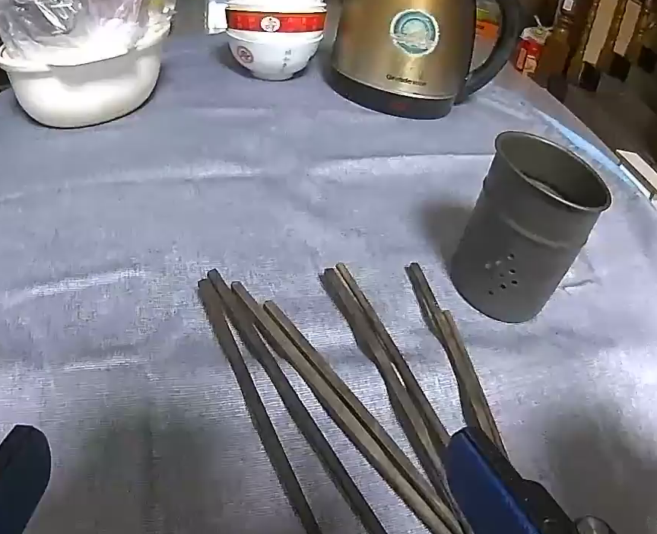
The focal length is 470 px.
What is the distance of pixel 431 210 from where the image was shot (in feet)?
1.268

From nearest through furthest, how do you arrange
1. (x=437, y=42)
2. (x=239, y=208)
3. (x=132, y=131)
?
(x=239, y=208)
(x=132, y=131)
(x=437, y=42)

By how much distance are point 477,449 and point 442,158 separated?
0.402 metres

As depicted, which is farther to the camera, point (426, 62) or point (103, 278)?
point (426, 62)

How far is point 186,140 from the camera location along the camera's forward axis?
0.411 meters

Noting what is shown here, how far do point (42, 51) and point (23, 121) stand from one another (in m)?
0.088

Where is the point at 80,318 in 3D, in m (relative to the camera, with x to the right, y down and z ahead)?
(-0.147, 0.030, 0.250)

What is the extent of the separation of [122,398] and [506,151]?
0.279m

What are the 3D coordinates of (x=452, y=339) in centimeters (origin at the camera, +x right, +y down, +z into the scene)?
(7.9, 4.4, 28.5)

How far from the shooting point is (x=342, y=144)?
443 mm

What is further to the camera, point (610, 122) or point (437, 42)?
point (610, 122)

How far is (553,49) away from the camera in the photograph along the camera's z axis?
2774 mm

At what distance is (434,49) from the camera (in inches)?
18.93

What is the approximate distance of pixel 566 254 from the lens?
0.272 m

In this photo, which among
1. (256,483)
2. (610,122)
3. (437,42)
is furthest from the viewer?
(610,122)

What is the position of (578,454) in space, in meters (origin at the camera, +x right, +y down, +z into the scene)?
(0.159, 0.109, 0.242)

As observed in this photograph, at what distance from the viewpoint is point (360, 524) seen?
0.198m

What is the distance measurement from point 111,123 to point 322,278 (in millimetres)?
287

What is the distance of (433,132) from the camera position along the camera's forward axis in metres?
0.500

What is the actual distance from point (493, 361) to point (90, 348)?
0.244m

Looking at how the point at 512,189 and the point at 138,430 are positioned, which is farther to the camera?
the point at 512,189

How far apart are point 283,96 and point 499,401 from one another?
400 millimetres

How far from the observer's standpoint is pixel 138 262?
11.45 inches
